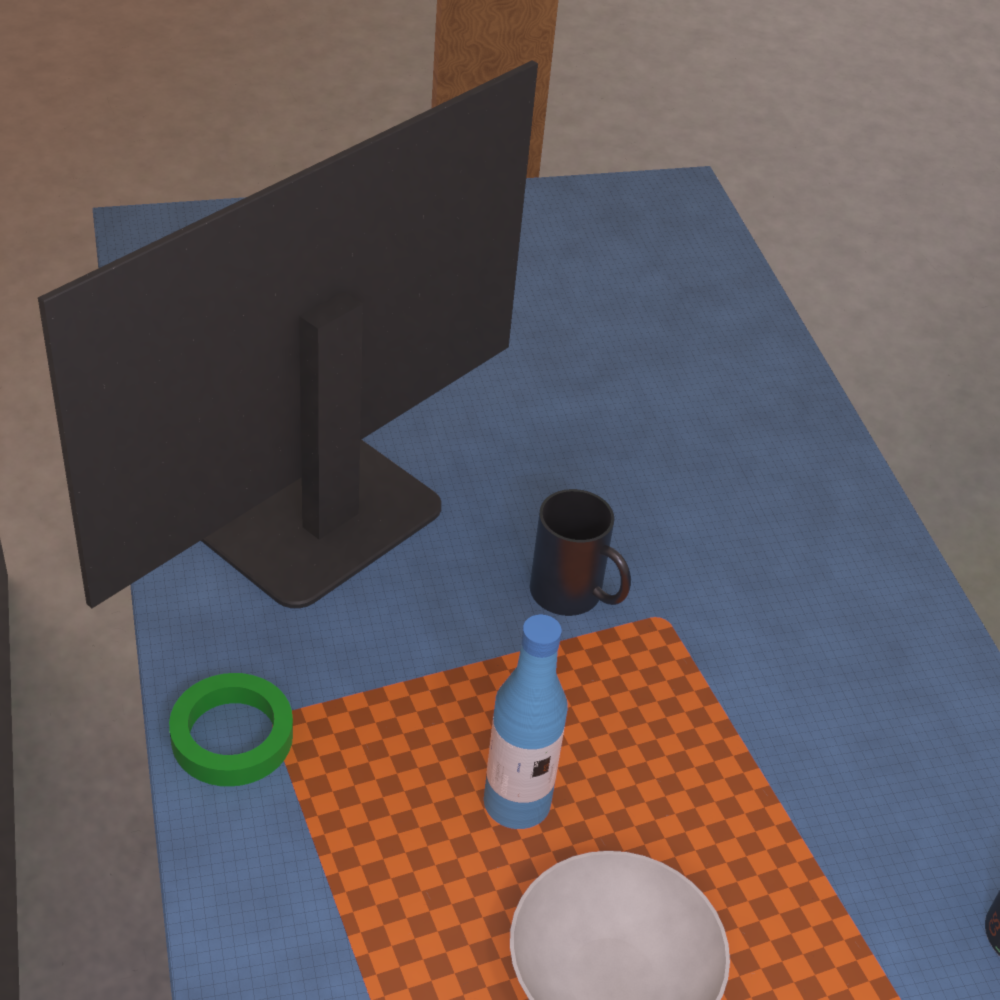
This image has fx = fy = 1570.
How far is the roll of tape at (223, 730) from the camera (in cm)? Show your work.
Actual size ≈ 10.7 cm
Opposite edges: (170, 730), (292, 730)
Apparent size = 292 - 170 = 122 px
Distance = focal length × actual size / apparent size = 1570 × 10.7 / 122 = 137.7 cm
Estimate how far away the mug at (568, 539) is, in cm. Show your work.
Actual size ≈ 12.3 cm
Opposite edges: (555, 492), (588, 610)
Apparent size = √((588 - 555)² + (610 - 492)²) = 123 px
Distance = focal length × actual size / apparent size = 1570 × 12.3 / 123 = 157.0 cm
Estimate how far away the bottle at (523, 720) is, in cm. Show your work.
Actual size ≈ 5.9 cm
Opposite edges: (493, 716), (564, 727)
Apparent size = √((564 - 493)² + (727 - 716)²) = 72 px
Distance = focal length × actual size / apparent size = 1570 × 5.9 / 72 = 128.7 cm
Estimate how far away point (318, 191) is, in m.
1.34
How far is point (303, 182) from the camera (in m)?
1.32
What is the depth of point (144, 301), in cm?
125.2
